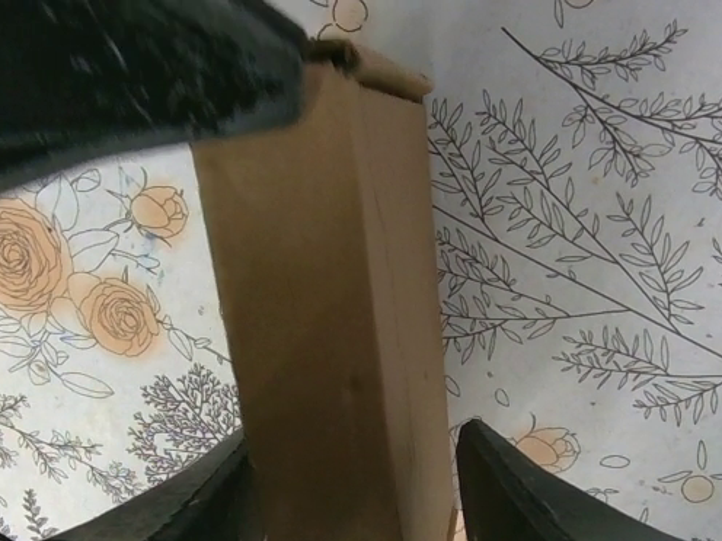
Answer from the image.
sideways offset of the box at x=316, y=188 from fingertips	left 0.007m
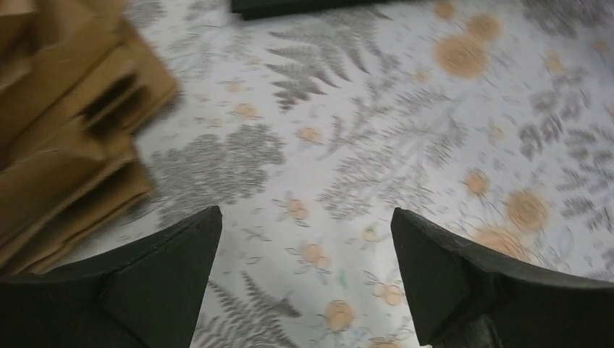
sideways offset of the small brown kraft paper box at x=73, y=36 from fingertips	left 0.176m
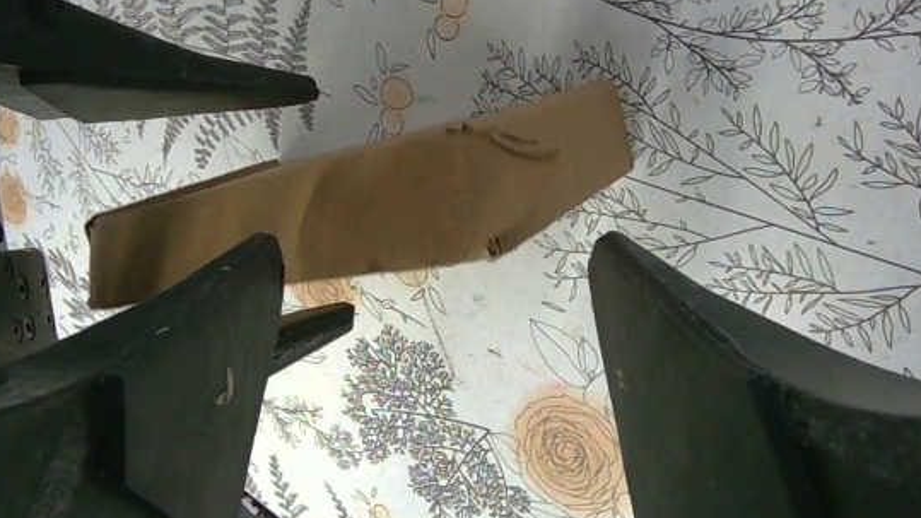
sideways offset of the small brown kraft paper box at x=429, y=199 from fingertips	left 0.001m
